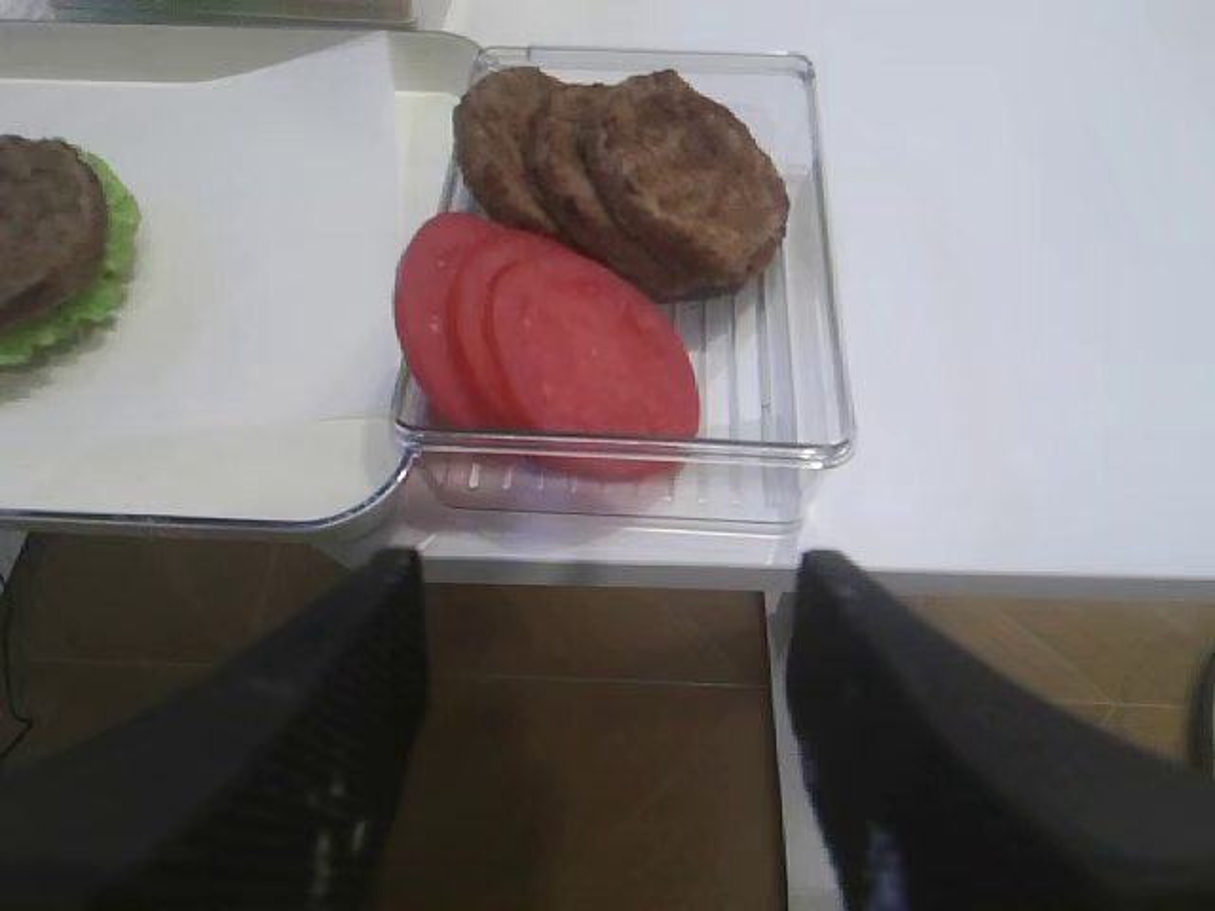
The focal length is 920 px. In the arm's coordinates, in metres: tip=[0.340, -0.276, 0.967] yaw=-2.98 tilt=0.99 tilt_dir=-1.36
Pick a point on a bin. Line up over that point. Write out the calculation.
Bin: pixel (807, 285)
Going straight down, the gripper lands at: (645, 848)
Gap right in the picture ≈ 0.066 m
Gap up in the picture ≈ 0.200 m
Picture right, in the arm's axes = (cos(yaw), sin(yaw)) = (cos(-2.98), sin(-2.98)) = (-0.987, -0.161)
Picture up, in the arm's axes = (-sin(yaw), cos(yaw)) = (0.161, -0.987)
Move = gap right * picture right + gap up * picture up = 0.066 * (-0.987, -0.161) + 0.200 * (0.161, -0.987) = (-0.033, -0.208) m
Goal = tip + move = (0.340, -0.276) + (-0.033, -0.208) = (0.307, -0.484) m
Length of the move = sqrt((-0.033)^2 + (-0.208)^2) = 0.211 m
Lined up before moving (within 0.02 m)? 0.211 >= 0.02, so no
